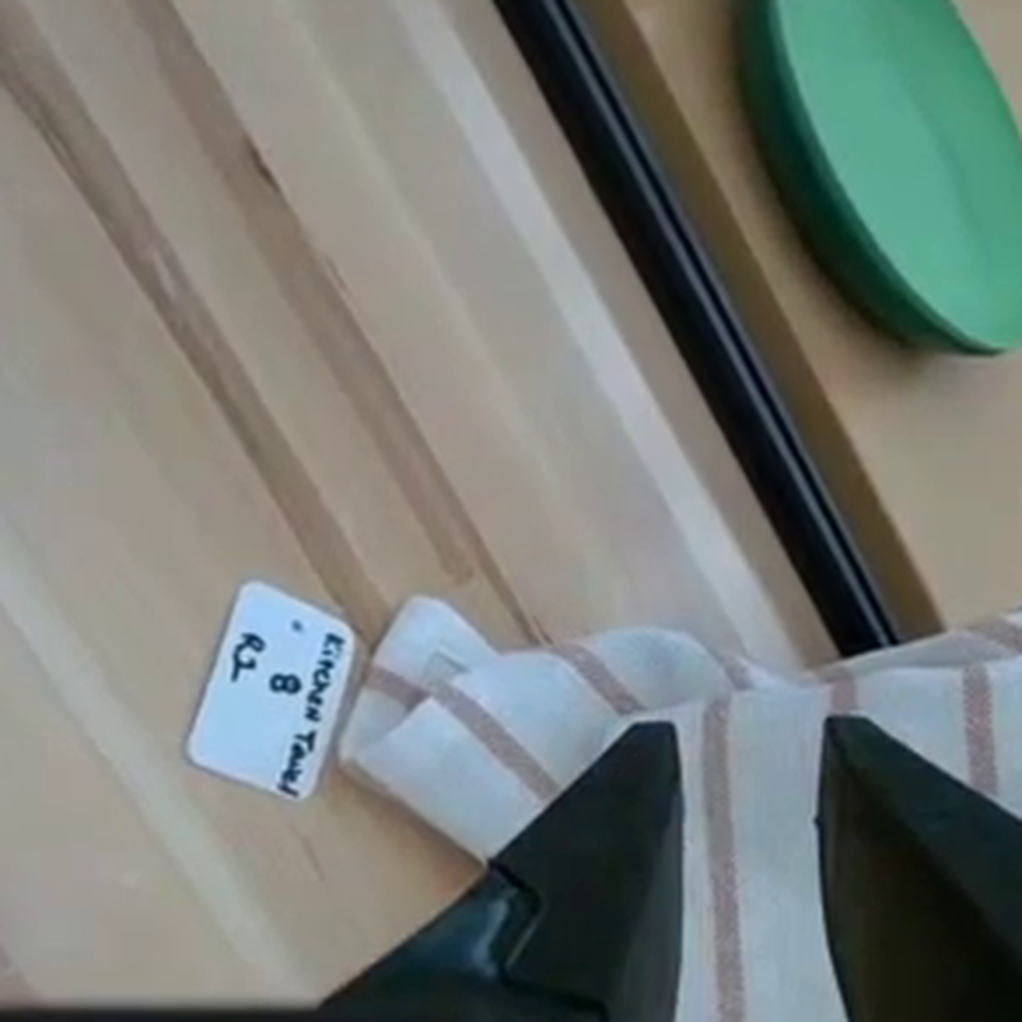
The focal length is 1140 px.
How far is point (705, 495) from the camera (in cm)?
43.3
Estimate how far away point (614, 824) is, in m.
0.079
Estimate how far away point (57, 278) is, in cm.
27.6
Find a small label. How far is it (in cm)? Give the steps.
Pixel: (271, 719)
Edges: (247, 783), (306, 607)
Apparent span = √((306 − 247)² + (783 − 607)²) = 186 px
Actual span ≈ 4.8 cm
Depth = focal length × actual span ÷ apparent span = 1140 × 4.8 ÷ 186 = 29.4 cm
